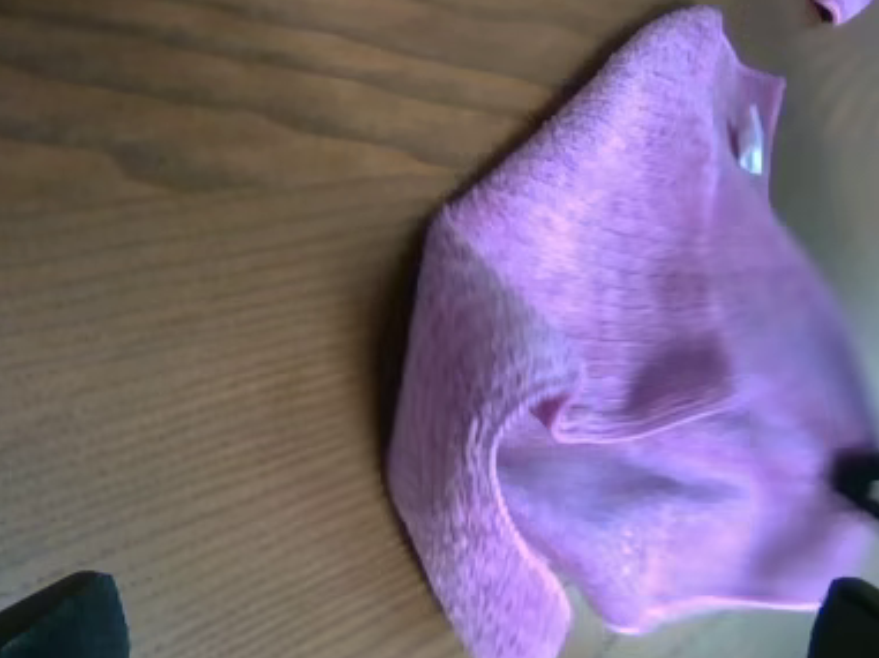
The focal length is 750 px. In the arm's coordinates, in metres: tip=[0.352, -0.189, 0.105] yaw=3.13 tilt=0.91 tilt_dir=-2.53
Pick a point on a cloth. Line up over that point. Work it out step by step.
Cloth: pixel (630, 395)
Spot straight below the gripper: (100, 496)
Gap right in the picture ~ 0.196 m
Gap up in the picture ~ 0.021 m
Picture right, in the arm's axes = (cos(yaw), sin(yaw)) = (cos(3.13), sin(3.13)) = (-1.000, 0.012)
Picture up, in the arm's axes = (-sin(yaw), cos(yaw)) = (-0.012, -1.000)
Move = gap right * picture right + gap up * picture up = 0.196 * (-1.000, 0.012) + 0.021 * (-0.012, -1.000) = (-0.196, -0.019) m
Target = tip + move = (0.352, -0.189) + (-0.196, -0.019) = (0.156, -0.208) m
Distance to move = sqrt((-0.196)**2 + (-0.019)**2) = 0.197 m
Lined up before the move (within 0.02 m)? 0.197 >= 0.02, so no
